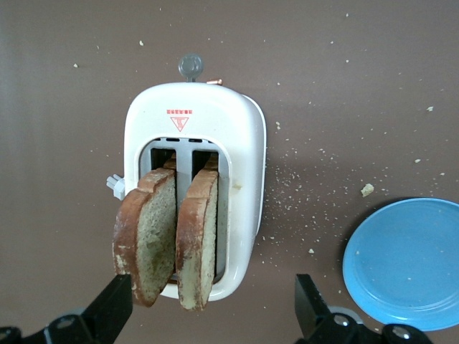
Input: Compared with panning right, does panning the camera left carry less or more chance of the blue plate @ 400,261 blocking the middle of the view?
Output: Less.
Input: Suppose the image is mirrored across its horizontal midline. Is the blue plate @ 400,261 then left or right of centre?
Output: Right.
